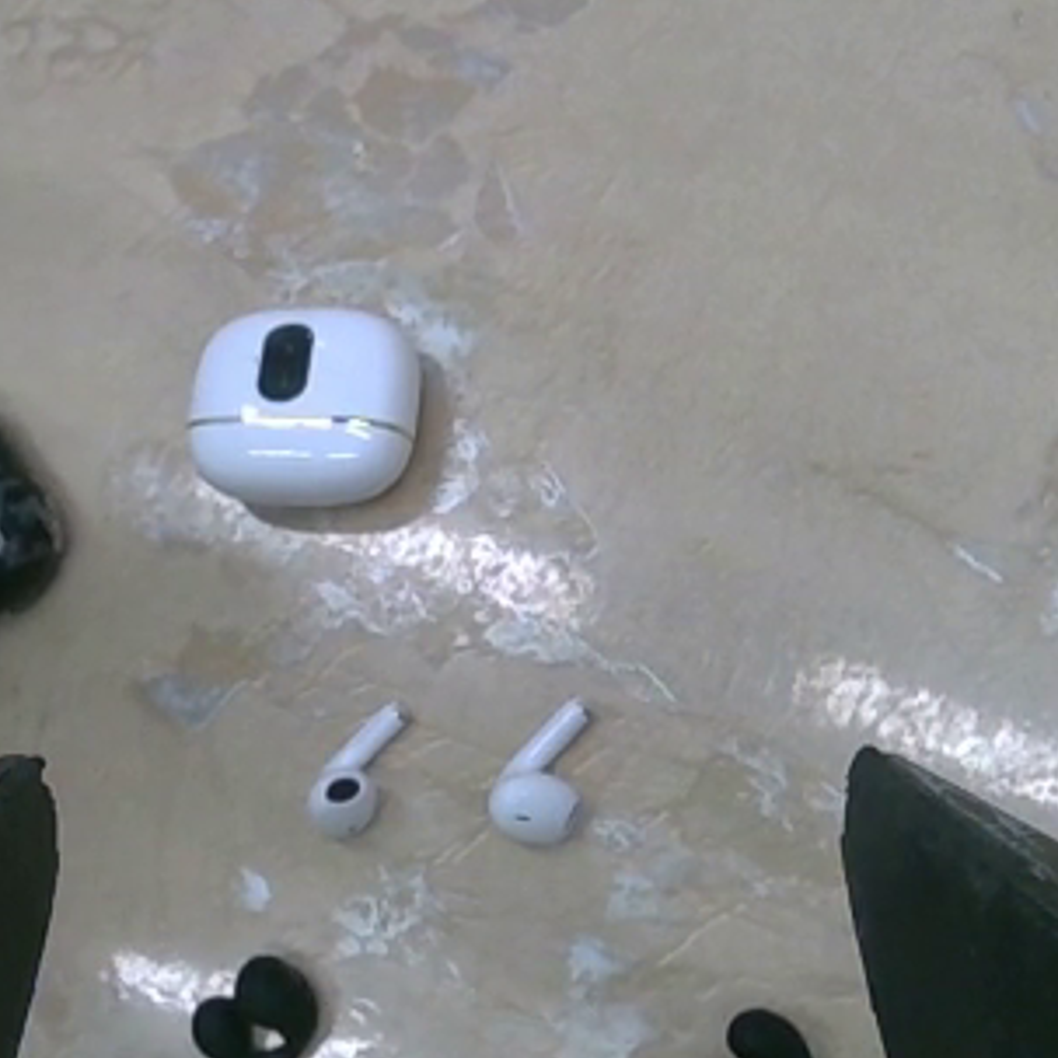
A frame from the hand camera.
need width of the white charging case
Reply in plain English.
0.051 m, roughly.
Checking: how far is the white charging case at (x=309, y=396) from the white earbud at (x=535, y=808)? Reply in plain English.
The distance is about 0.102 m.
